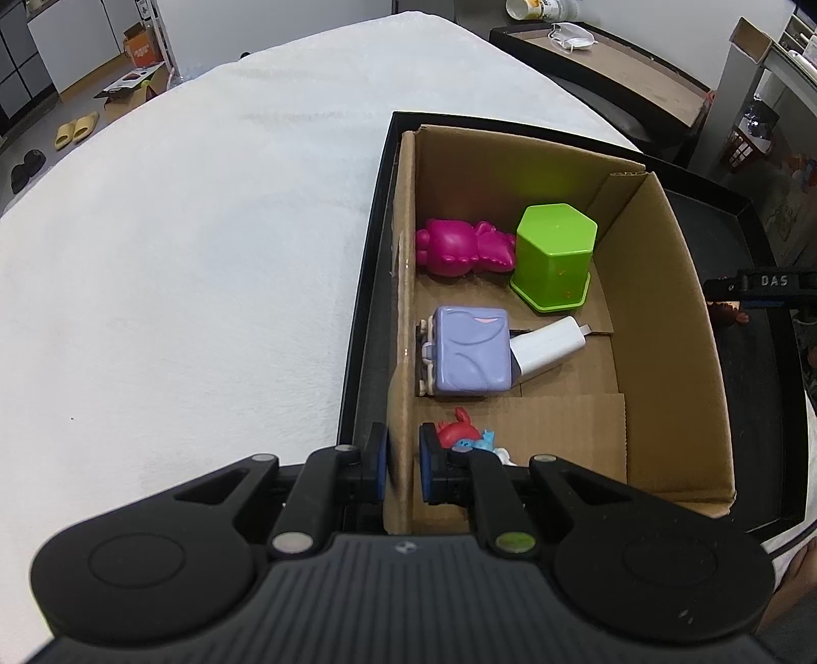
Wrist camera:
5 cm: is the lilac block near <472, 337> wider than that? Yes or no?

no

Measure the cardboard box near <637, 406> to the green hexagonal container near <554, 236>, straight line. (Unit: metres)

0.117

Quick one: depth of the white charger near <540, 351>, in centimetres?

19.8

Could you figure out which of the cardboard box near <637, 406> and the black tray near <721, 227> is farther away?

black tray

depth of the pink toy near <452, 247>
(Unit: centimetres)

22.0

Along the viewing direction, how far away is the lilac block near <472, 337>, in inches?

7.4

